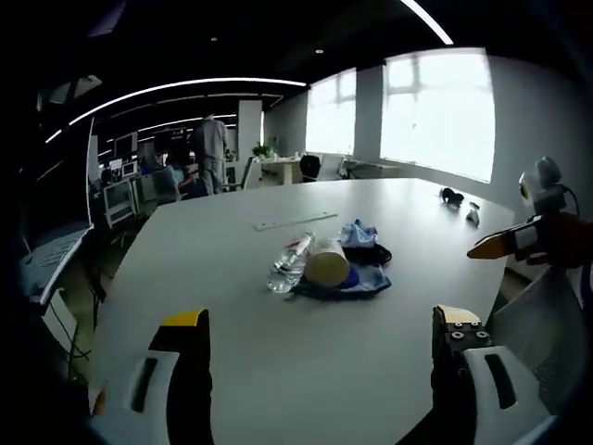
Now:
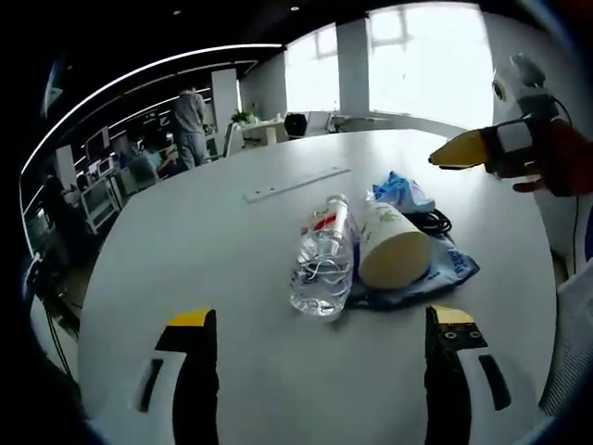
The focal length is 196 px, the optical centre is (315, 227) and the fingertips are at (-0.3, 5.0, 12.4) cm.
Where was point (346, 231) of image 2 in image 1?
[303, 251]
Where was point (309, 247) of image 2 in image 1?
[282, 258]
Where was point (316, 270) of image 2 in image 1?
[282, 270]
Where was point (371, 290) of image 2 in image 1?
[311, 286]
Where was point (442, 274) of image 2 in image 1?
[363, 285]
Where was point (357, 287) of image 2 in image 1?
[304, 283]
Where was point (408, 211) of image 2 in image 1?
[352, 246]
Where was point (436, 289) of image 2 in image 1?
[353, 292]
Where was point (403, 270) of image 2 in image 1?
[327, 276]
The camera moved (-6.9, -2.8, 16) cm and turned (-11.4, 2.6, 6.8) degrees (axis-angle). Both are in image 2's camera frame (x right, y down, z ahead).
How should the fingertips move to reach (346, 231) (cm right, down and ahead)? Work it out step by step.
In image 1: (303, 251)
Lens distortion: small
With the camera's turn undone = (303, 251) rotated by (11.4, -2.6, -6.8) degrees = (295, 214)
Parallax in x = 295 − 346 = -51 px
Pixels from centre = 295 − 315 = -20 px
Depth = (focal length × move right − pixels from centre × move ahead) / parallax = (196 × (-6.9) − (-20) × 16) / (-51) = (-1352.4 − (-320)) / (-51) = -1032.4 / (-51) = 20.2 cm
Right of the camera = (x − centre x) × depth / focal length = (346 − 315) × 20.2 / 196 = 3.2 cm
Down from the camera = (y − centre y) × depth / focal length = (231 − 227) × 20.2 / 196 = 0.4 cm
Offset = (right, down, depth) − fingertips = (3.2, 0.4, 20.2) − (-0.3, 5.0, 12.4) = (3.5, -4.6, 7.8) cm
Between the fingers? no
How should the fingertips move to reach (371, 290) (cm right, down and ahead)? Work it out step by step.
In image 1: (311, 286)
Lens distortion: small
With the camera's turn undone = (311, 286) rotated by (11.4, -2.6, -6.8) degrees = (307, 246)
Parallax in x = 307 − 371 = -64 px
Pixels from centre = 307 − 315 = -8 px
Depth = (focal length × move right − pixels from centre × move ahead) / parallax = (196 × (-6.9) − (-8) × 16) / (-64) = (-1352.4 − (-128)) / (-64) = -1224.4 / (-64) = 19.1 cm
Right of the camera ≈ 5.8 cm
Down from the camera ≈ 6.6 cm
Offset = (right, down, depth) − fingertips = (5.8, 6.6, 19.1) − (-0.3, 5.0, 12.4) = (6.1, 1.6, 6.7) cm
Between the fingers? no
